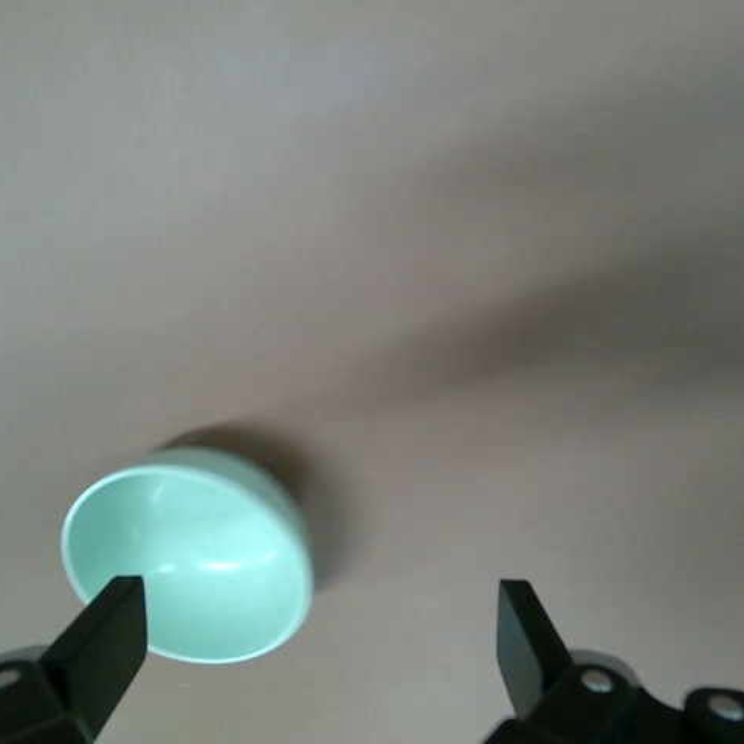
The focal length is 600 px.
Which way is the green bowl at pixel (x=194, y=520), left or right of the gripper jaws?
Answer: Left.
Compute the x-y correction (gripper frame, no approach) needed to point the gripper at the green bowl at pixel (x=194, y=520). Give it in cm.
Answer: Left by 8.7 centimeters, down by 4.4 centimeters.
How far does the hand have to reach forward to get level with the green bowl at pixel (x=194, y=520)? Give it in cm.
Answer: 17.6 centimeters.
